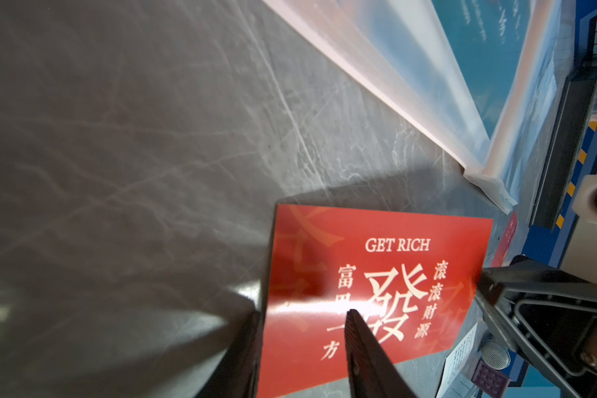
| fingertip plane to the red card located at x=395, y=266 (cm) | 2.8 |
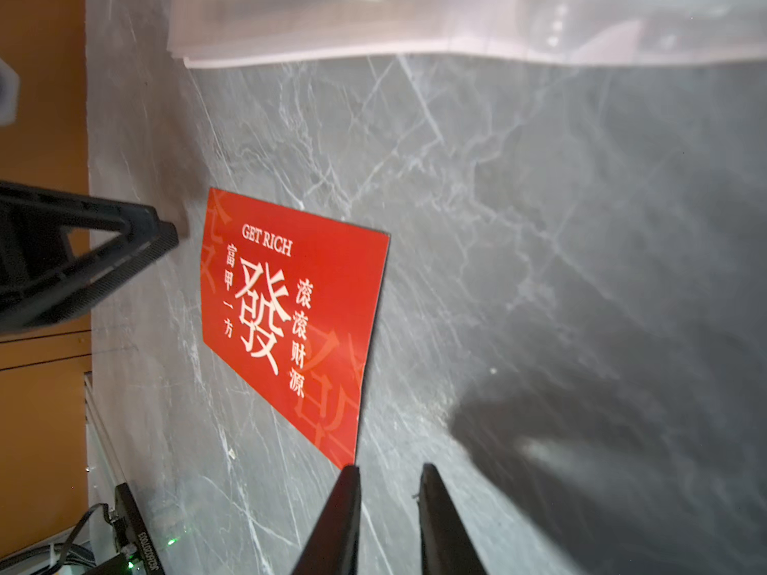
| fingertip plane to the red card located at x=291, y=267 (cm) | 8.0 |
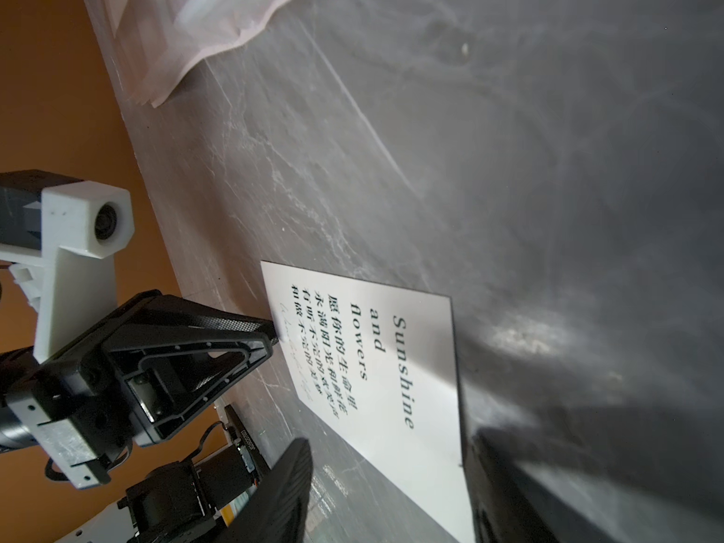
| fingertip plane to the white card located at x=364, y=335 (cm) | 4.1 |
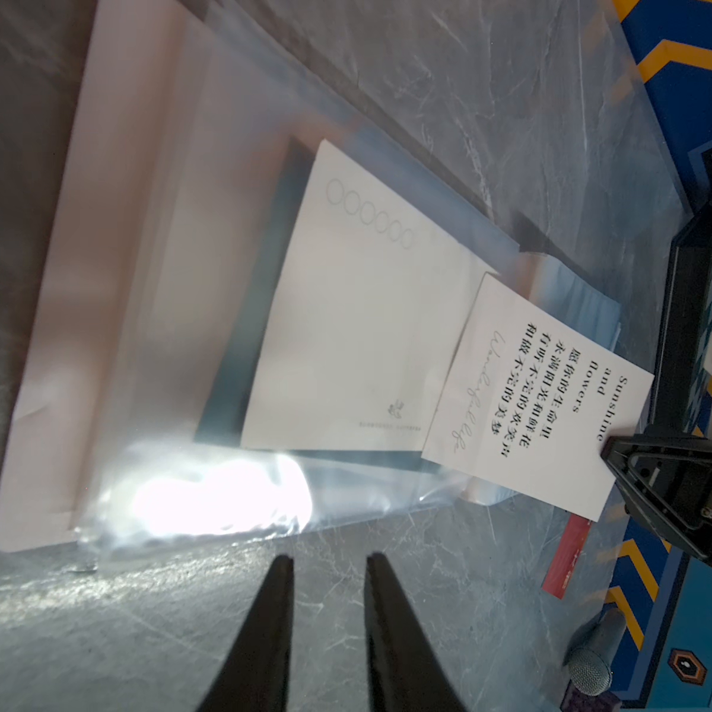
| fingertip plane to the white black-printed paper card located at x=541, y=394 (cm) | 13.3 |
